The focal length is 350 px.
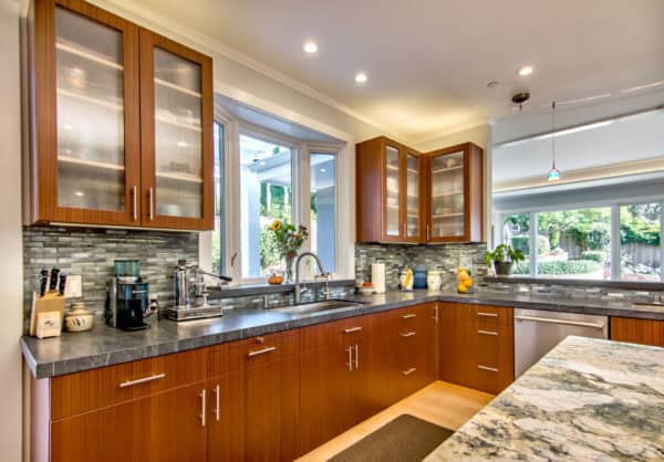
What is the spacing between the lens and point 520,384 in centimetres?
96

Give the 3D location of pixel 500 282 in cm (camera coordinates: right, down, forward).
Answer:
(164, 50, 345)

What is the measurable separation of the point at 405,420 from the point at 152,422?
1.79m

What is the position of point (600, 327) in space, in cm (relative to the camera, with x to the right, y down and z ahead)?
(184, 67, 243)

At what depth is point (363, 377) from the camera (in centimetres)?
246

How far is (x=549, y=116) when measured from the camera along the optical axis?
11.5ft

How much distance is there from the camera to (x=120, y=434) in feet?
4.31

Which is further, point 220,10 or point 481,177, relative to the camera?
point 481,177

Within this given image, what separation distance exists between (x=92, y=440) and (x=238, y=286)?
1246mm

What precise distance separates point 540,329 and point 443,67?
2.11 meters

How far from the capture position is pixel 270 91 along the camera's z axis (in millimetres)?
2703

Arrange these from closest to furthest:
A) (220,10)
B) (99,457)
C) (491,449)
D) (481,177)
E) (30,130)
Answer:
(491,449) < (99,457) < (30,130) < (220,10) < (481,177)

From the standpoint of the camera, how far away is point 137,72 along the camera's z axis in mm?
1744

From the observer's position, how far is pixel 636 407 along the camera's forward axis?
0.83 metres

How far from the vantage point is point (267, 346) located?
6.02 feet

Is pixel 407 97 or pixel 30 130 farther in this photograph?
pixel 407 97

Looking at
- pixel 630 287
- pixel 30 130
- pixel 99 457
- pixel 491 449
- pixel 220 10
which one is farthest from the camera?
pixel 630 287

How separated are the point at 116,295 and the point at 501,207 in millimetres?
7941

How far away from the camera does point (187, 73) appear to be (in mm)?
1960

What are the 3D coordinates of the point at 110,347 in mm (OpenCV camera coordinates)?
(-845, 445, 1349)

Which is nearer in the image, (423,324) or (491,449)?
(491,449)

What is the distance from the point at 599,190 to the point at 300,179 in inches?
242

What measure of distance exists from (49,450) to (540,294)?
346 centimetres
